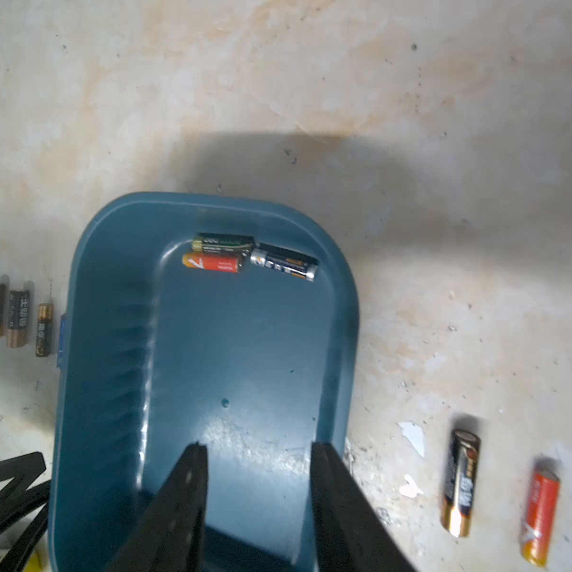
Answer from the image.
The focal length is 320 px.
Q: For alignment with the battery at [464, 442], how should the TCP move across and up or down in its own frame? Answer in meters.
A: Right 0.110 m / down 0.057 m
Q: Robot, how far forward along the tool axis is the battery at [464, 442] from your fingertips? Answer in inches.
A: Around 2.1 in
